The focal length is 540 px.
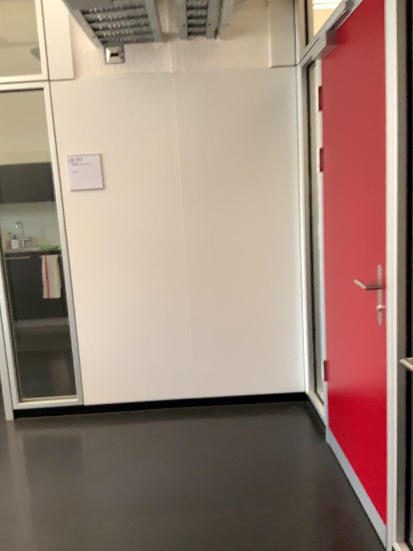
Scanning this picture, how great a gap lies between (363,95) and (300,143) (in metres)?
1.30

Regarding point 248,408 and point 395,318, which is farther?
point 248,408

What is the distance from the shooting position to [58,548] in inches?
86.5

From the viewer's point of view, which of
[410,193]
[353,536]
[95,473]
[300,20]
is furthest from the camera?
[300,20]

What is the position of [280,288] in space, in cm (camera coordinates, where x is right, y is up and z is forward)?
(49, -9, 351)

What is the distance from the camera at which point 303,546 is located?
2.14 metres

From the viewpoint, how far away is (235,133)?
335cm

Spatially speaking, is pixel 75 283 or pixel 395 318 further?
pixel 75 283

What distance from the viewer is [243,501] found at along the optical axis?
2.47 m

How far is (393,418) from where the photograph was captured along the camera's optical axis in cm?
194

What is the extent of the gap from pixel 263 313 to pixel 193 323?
0.46 meters

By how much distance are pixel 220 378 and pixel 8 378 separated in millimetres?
1412

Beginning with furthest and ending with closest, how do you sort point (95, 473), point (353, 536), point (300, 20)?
point (300, 20) > point (95, 473) > point (353, 536)

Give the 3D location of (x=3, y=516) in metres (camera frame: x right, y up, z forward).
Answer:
(-0.95, -1.12, 2.46)

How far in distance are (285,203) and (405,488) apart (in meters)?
1.94

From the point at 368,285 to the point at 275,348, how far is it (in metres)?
1.51

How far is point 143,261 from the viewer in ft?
11.3

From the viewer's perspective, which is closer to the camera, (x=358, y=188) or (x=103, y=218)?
(x=358, y=188)

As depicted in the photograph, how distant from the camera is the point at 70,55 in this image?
10.6 ft

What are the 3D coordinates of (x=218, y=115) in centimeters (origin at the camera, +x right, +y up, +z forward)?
(7, 98, 333)

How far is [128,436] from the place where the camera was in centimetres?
321

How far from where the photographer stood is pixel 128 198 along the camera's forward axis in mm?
3387

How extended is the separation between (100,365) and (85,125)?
1544 mm
